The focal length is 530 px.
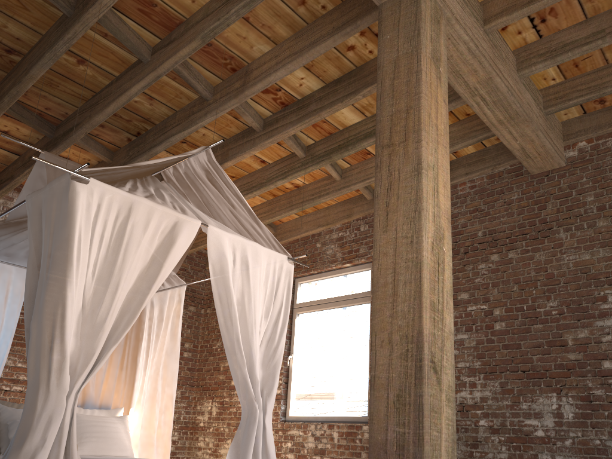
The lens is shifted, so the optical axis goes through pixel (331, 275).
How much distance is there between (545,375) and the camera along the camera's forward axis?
4.46m

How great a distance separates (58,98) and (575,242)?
469cm

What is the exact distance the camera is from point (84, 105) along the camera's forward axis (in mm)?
4662

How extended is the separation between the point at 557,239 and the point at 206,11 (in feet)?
11.2

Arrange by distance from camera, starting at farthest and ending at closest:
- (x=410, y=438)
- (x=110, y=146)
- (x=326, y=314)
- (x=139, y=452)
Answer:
1. (x=326, y=314)
2. (x=110, y=146)
3. (x=139, y=452)
4. (x=410, y=438)

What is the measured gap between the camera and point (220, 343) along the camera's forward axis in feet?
24.1

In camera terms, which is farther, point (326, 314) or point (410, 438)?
point (326, 314)

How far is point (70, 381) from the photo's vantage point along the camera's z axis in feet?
9.23

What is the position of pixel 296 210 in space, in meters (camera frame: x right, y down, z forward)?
(-0.42, -0.75, 6.10)

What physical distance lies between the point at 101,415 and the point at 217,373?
2.28m

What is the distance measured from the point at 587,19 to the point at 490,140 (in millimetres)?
1594

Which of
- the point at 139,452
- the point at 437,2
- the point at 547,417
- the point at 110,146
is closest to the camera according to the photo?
the point at 437,2

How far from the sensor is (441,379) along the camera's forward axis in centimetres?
235

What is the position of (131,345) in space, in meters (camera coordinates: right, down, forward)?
(-2.08, 0.73, 5.48)

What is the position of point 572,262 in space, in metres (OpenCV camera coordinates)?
(2.08, -0.11, 4.55)

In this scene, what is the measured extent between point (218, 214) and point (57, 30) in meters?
1.69

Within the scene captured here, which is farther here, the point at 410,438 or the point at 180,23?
the point at 180,23

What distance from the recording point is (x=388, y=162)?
2.68 metres

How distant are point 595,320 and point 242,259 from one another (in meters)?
2.90

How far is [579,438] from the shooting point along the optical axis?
418 centimetres

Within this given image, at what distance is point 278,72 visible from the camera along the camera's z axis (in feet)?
12.9

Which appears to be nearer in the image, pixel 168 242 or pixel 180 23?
pixel 168 242

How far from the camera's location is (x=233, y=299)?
12.0 feet
